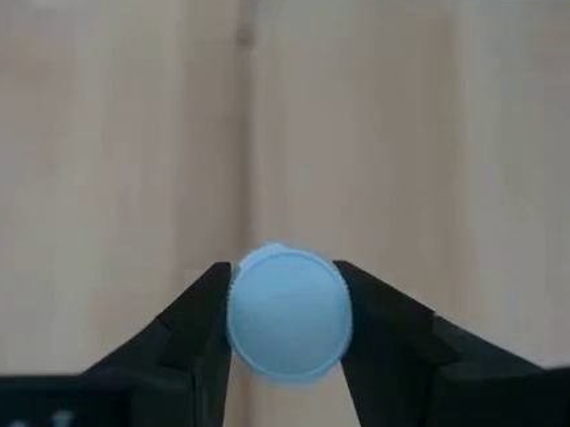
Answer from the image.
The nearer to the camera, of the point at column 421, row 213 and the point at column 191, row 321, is the point at column 191, row 321.
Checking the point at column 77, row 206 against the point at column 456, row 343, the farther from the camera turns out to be the point at column 77, row 206.
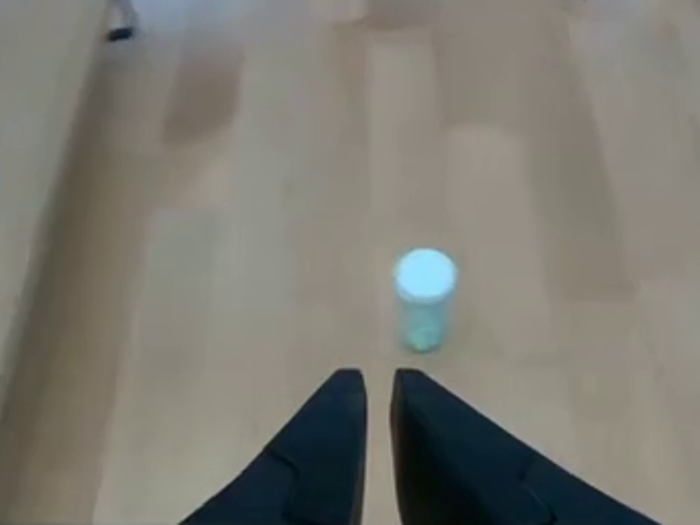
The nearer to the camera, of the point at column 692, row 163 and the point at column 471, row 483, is the point at column 471, row 483.
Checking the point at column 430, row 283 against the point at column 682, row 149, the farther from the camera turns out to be the point at column 682, row 149.
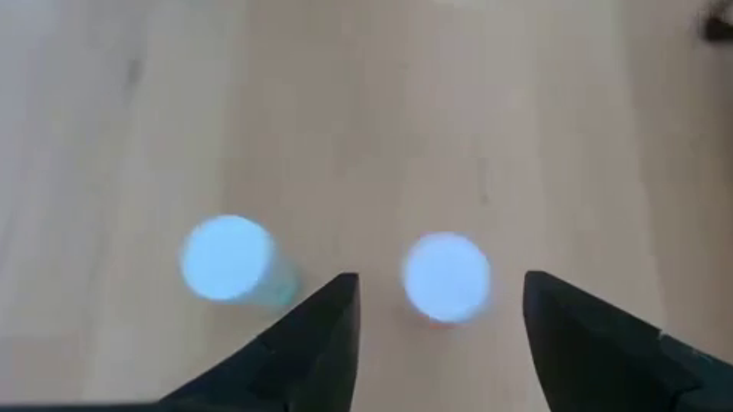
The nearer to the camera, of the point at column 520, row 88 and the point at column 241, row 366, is the point at column 241, row 366.
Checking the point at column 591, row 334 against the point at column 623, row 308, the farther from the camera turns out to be the point at column 623, row 308.
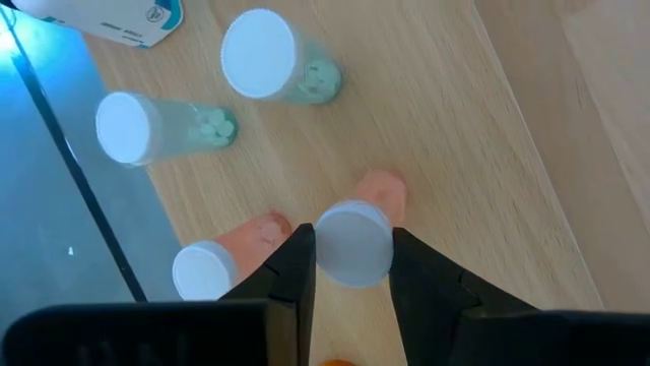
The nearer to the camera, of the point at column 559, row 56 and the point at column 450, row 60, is the point at column 450, row 60.
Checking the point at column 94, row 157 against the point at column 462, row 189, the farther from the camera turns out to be the point at column 94, row 157.
